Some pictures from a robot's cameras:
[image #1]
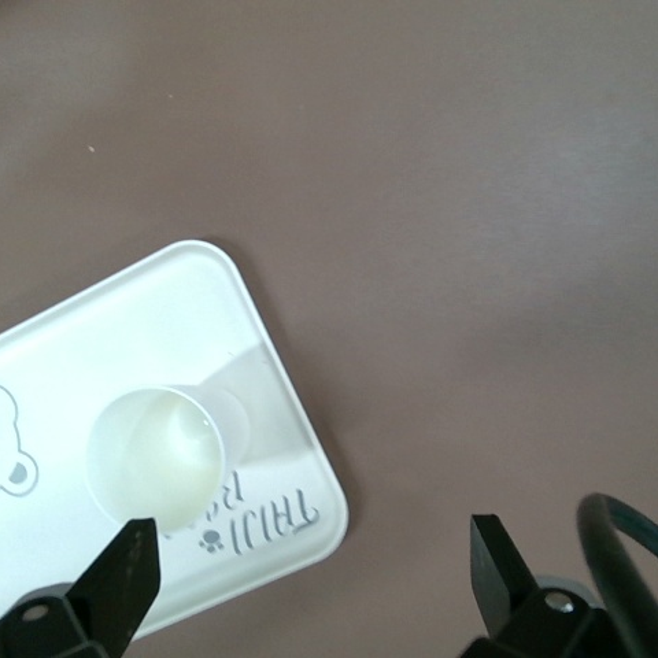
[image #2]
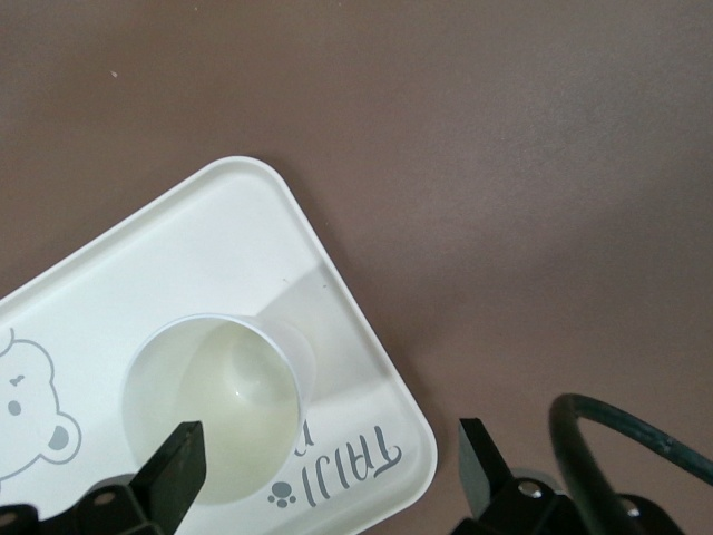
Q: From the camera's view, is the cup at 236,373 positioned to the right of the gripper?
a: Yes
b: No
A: b: No
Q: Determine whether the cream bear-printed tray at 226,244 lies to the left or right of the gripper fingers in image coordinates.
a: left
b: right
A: a: left
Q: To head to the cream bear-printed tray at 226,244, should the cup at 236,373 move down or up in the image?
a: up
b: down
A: a: up
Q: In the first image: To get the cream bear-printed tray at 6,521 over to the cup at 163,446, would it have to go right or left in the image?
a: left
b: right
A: b: right
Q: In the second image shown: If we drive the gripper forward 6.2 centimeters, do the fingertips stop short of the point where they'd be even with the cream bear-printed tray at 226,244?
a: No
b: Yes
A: b: Yes
